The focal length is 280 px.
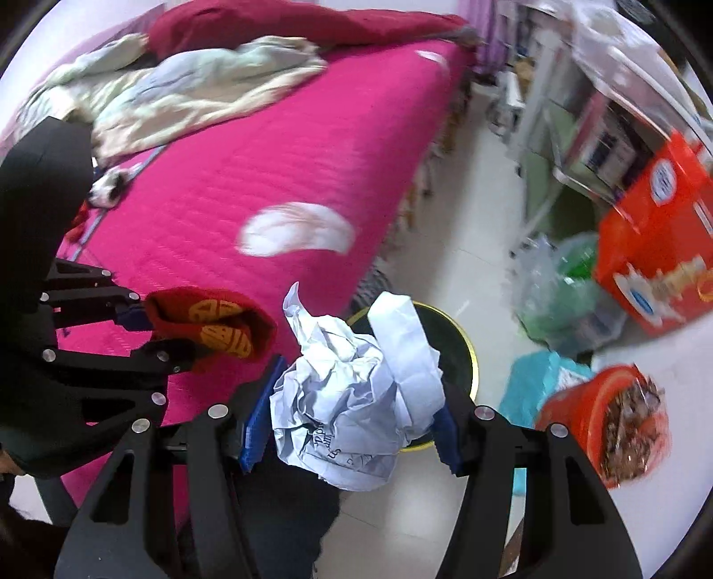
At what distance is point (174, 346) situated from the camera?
0.119 meters

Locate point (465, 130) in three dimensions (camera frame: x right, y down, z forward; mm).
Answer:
(506, -721, 988)

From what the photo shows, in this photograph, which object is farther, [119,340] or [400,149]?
[400,149]

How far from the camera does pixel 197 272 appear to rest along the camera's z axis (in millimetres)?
219

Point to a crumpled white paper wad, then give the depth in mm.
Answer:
(357,401), 79 mm

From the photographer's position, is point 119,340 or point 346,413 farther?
point 119,340

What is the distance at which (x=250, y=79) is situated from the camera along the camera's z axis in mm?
308

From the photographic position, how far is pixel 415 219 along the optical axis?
2.445 feet

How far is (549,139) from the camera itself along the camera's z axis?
678 mm

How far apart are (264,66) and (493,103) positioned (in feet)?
3.627

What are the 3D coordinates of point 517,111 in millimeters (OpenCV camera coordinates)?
(655, -714, 756)

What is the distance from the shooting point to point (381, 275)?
0.548 metres

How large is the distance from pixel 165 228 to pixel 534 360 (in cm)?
71.0

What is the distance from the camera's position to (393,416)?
0.266ft

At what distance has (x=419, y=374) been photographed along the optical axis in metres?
0.078

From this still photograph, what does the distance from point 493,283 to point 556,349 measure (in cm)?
26.9

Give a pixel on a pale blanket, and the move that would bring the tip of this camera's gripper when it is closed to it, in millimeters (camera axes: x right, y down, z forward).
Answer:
[179, 89], offset (-264, -347, 140)

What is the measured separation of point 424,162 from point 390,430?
740mm

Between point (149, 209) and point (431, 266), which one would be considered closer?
point (149, 209)
